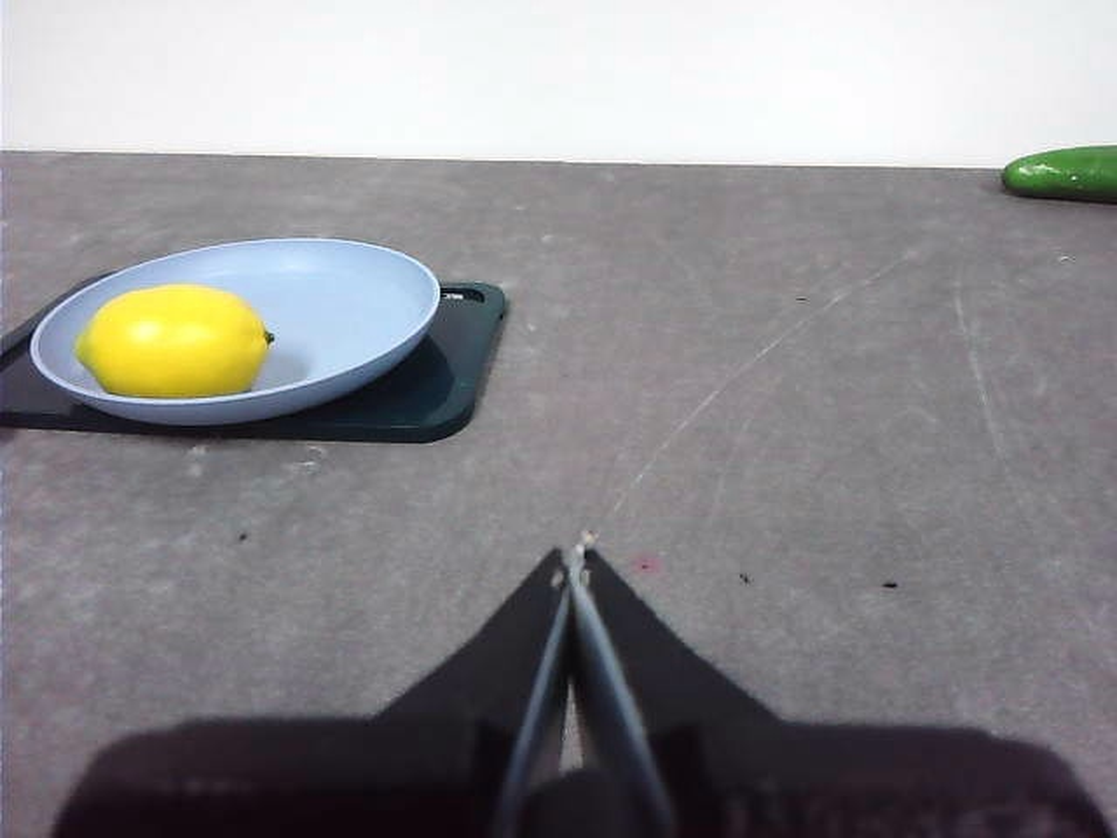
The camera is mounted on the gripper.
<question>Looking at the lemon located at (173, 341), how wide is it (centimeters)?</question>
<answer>Around 5.1 centimeters across.</answer>
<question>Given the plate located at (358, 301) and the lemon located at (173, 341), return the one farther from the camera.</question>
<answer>The plate, by depth.</answer>
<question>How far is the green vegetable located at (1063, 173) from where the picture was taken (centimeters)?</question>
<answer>The camera is 61.9 centimeters from the green vegetable located at (1063, 173).</answer>
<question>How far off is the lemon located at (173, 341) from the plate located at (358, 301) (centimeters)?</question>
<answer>Close to 13.4 centimeters.</answer>
